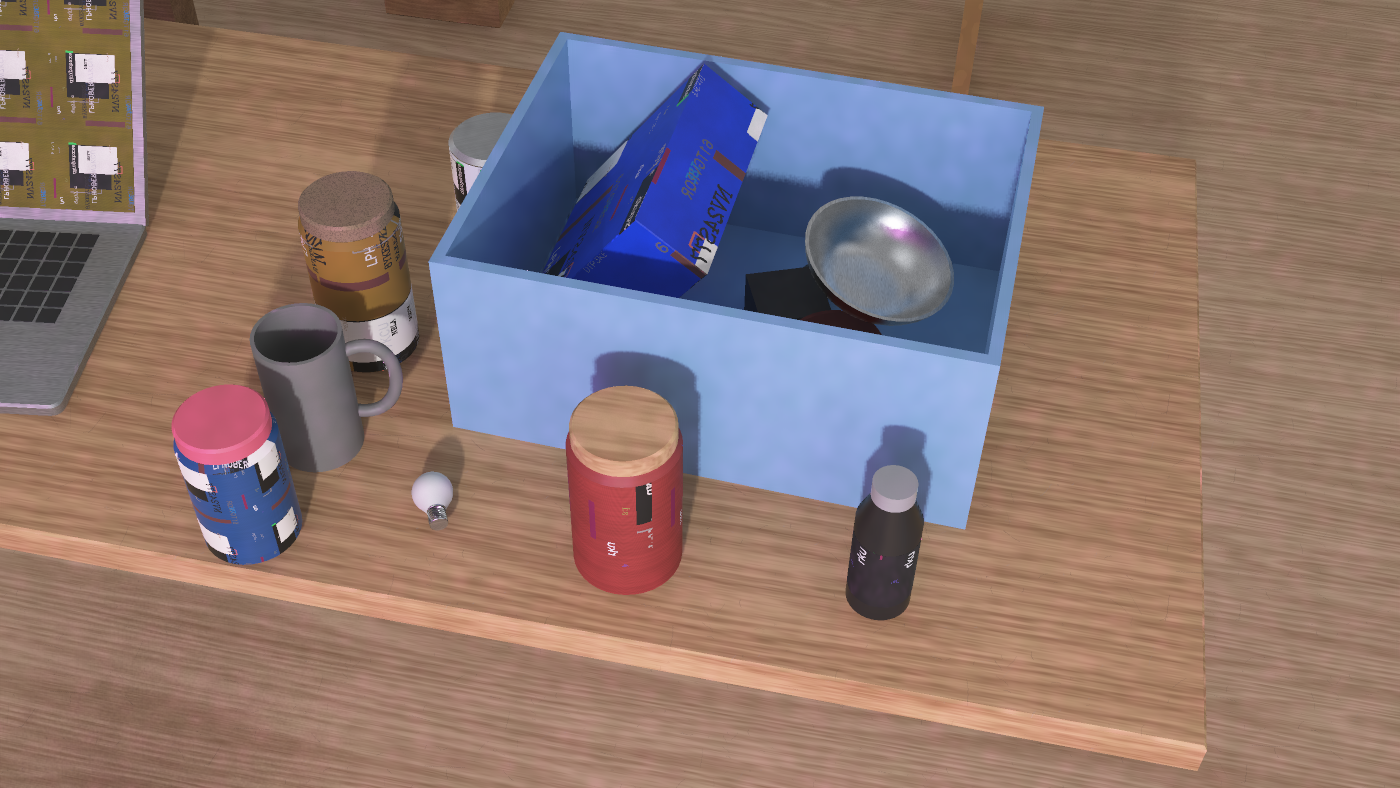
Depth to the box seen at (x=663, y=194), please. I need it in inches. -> That's 44.7 inches.
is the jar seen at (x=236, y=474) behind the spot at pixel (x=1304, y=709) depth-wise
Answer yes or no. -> no
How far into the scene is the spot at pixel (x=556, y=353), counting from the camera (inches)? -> 44.1 inches.
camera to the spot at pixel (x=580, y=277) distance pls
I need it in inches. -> Around 45.6 inches.
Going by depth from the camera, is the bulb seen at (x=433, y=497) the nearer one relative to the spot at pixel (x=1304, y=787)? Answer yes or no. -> yes
